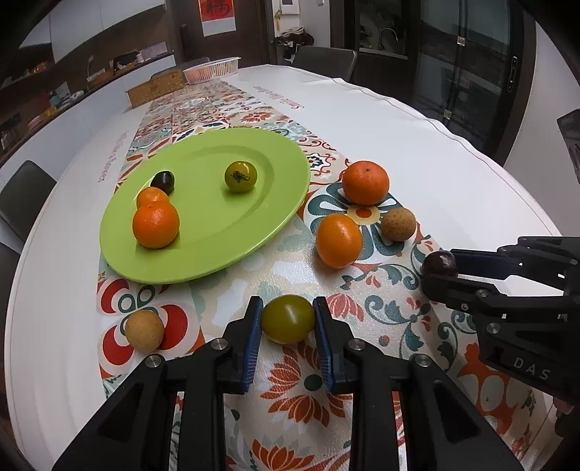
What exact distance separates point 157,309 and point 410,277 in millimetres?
185

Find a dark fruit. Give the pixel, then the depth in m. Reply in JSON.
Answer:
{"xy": [164, 181], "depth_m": 0.194}

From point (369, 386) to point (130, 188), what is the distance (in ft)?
0.911

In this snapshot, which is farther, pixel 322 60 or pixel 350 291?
pixel 322 60

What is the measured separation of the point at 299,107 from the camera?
1.164ft

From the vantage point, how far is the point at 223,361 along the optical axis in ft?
0.236

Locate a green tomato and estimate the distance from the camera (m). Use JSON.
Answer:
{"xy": [240, 176], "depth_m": 0.179}

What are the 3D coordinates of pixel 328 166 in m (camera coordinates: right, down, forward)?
(0.044, -0.086, 0.226)

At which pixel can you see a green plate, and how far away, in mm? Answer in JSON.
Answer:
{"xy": [203, 239], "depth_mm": 164}

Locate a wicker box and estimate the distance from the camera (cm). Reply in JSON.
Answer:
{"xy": [157, 87], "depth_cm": 64.3}

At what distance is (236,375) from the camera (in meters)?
0.066

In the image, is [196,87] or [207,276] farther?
[196,87]

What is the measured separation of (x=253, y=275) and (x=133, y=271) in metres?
0.091

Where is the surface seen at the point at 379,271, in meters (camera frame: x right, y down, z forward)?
(0.065, 0.017, 0.148)

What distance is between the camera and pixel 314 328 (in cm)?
11.2

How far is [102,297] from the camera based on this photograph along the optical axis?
14.3cm

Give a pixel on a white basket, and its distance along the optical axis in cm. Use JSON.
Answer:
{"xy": [212, 69], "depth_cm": 65.9}

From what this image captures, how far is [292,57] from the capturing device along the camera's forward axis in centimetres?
151.5

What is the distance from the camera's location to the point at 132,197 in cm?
19.9

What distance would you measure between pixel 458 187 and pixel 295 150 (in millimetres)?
201

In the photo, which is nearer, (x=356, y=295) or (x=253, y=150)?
(x=356, y=295)

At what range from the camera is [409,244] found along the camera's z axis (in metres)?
0.160
